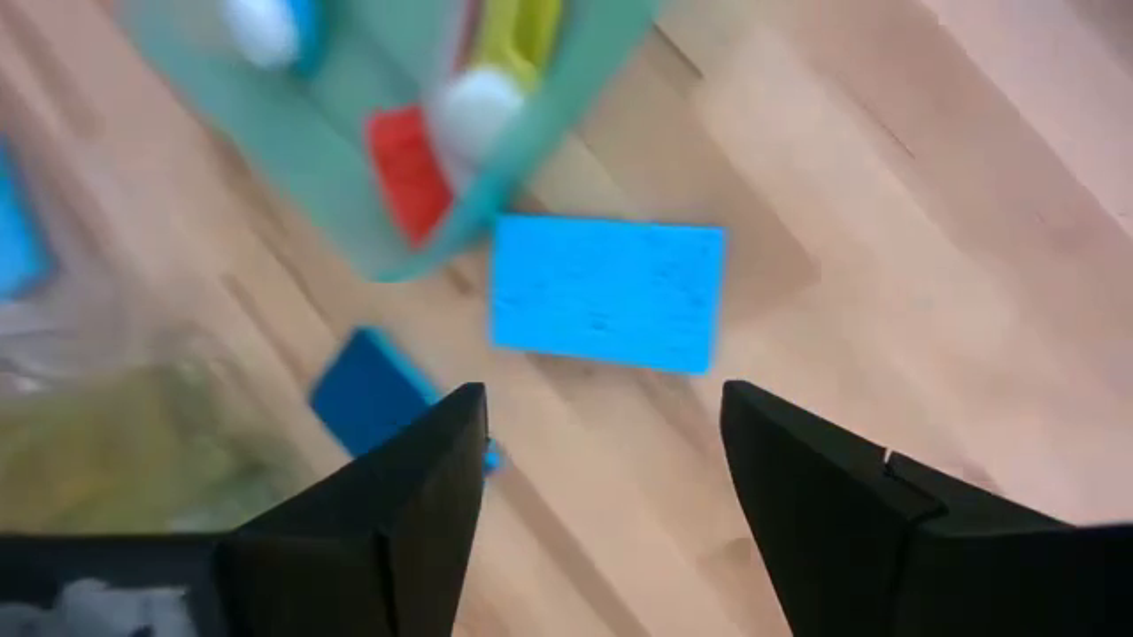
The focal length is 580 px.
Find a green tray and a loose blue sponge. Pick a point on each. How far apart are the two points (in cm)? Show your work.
Green tray: at (379, 168), depth ≈ 26.0 cm
Loose blue sponge: at (608, 291), depth ≈ 25.6 cm
Offset across the image ≈ 11.7 cm
Depth offset = 26.0 - 25.6 = 0.4 cm
Distance = √(offset across the image² + depth offset²) = √(11.7² + 0.4²) = 11.7 cm
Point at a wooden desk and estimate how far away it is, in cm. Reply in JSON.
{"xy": [919, 230], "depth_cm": 22.4}
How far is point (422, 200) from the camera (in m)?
0.258
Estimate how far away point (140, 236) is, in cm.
36.8
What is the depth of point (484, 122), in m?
0.227
